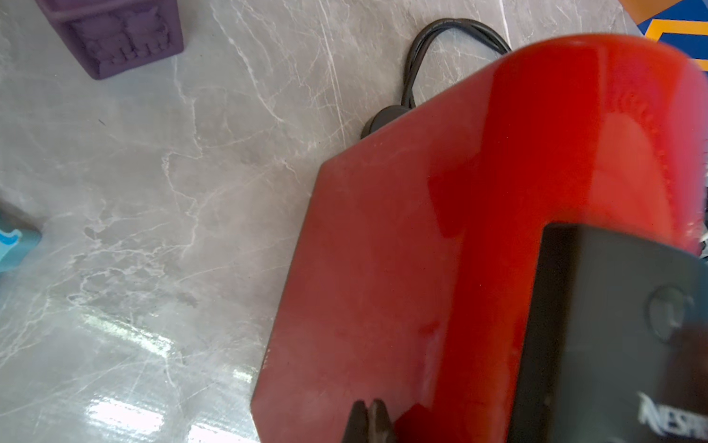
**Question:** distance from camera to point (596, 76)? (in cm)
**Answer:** 8.1

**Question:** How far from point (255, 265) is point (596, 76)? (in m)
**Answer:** 0.209

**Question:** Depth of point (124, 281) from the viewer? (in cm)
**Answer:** 20.1

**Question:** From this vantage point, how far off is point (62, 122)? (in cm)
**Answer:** 19.8

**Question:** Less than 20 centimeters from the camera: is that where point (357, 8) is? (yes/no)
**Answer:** No.

